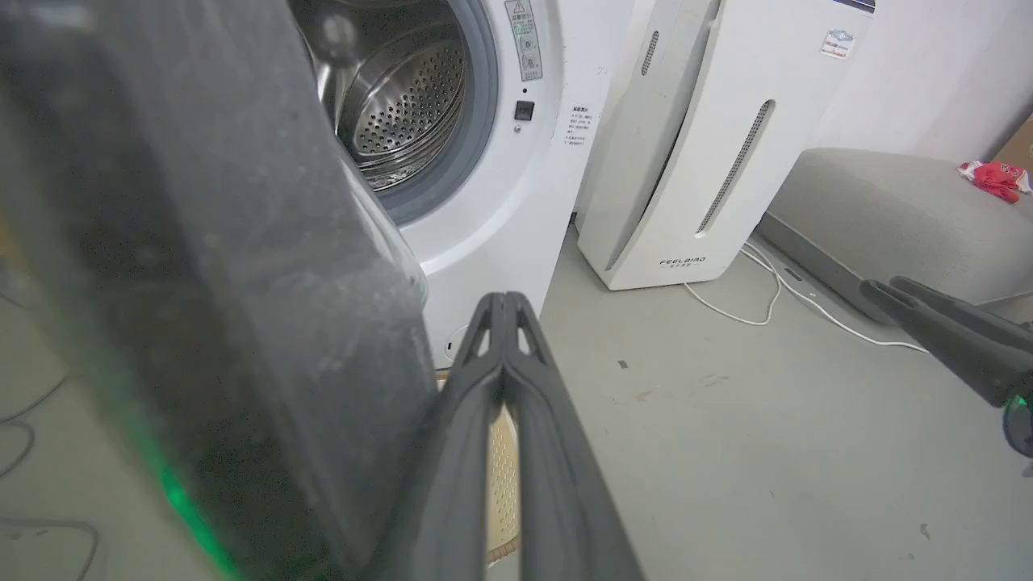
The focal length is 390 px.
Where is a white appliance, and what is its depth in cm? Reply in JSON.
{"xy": [744, 59], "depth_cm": 66.6}
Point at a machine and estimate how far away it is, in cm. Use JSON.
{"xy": [468, 146], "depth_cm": 48.1}
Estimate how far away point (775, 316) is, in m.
1.04
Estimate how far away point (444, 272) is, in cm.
57.0
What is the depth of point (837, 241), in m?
1.14
